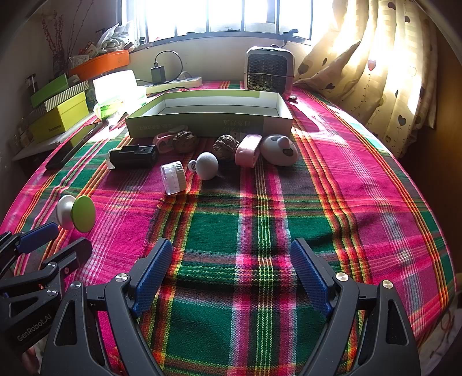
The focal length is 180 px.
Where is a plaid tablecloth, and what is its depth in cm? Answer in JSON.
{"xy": [248, 231], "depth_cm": 13.0}
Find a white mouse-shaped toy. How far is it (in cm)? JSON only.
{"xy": [279, 150], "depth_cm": 18.0}
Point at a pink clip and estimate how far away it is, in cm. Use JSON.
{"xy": [248, 150], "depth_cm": 16.8}
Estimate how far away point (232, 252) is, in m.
0.118
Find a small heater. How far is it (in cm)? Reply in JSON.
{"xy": [270, 71], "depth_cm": 32.1}
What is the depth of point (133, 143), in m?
0.233
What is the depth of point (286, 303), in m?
0.090
